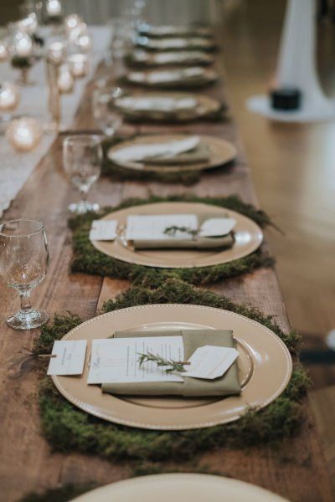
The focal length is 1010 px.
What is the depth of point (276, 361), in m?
1.454
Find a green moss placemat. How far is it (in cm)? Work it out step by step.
Pixel: (165, 443)
Endpoints: (39, 405), (306, 387)
Apparent size = √((306 − 39)² + (405 − 387)²) = 268 px
Real size ≈ 35.2 cm
Distance = focal length × real size ÷ apparent size = 1010 × 35.2 ÷ 268 = 132.7 cm
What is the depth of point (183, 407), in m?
1.376
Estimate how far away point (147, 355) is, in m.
1.456
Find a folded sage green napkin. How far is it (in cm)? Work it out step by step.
Pixel: (188, 382)
Endpoints: (103, 384), (235, 361)
Apparent size = √((235 − 103)² + (384 − 361)²) = 134 px
Real size ≈ 18.5 cm
Distance = focal length × real size ÷ apparent size = 1010 × 18.5 ÷ 134 = 139.4 cm
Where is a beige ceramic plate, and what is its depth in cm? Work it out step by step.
Pixel: (182, 411)
Endpoints: (52, 377), (291, 364)
Apparent size = √((291 − 52)² + (377 − 364)²) = 239 px
Real size ≈ 33.6 cm
Distance = focal length × real size ÷ apparent size = 1010 × 33.6 ÷ 239 = 142.0 cm
